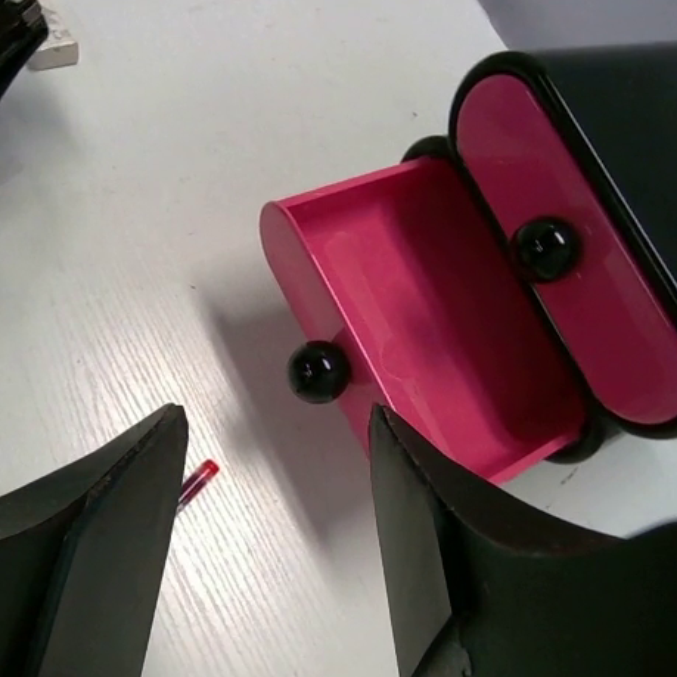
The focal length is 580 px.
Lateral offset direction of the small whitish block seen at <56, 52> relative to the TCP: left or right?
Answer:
Left, I think.
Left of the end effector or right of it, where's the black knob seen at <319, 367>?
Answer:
I'd say right.
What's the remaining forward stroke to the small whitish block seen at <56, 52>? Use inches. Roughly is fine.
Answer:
12 inches.
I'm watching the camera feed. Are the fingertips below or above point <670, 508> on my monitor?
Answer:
The fingertips appear above point <670, 508> in the camera image.
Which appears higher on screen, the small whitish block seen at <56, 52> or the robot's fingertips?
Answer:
In the image, the small whitish block seen at <56, 52> appears higher than the robot's fingertips.
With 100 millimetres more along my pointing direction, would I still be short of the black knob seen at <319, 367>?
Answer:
No.
